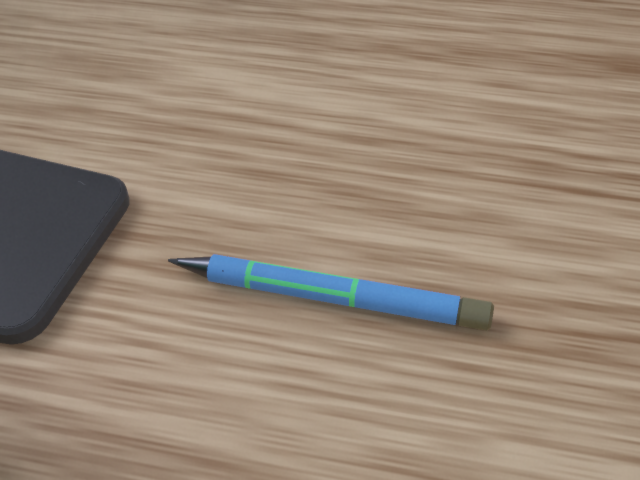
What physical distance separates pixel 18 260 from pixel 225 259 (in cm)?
7.0

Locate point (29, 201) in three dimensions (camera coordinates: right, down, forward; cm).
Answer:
(-10.3, -1.4, 30.2)

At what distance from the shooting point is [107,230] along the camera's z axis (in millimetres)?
296

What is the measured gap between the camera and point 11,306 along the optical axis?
27.0 cm

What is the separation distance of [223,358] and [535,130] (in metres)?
0.15

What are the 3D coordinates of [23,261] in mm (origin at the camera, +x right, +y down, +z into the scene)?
(-99, 7, 283)

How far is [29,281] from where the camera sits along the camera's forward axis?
0.909 feet

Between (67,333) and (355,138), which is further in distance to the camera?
(355,138)

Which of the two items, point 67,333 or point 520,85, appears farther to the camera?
point 520,85

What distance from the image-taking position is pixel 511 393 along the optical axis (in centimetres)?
25.3

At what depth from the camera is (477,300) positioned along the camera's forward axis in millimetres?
265

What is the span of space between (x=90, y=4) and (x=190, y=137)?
0.11m

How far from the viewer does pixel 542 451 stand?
240 mm

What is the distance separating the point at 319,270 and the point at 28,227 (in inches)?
4.01

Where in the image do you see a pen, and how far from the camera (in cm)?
[342,290], 27.0 cm

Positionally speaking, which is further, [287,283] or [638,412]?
[287,283]

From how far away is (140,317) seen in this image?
0.906ft

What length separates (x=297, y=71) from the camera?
1.183ft
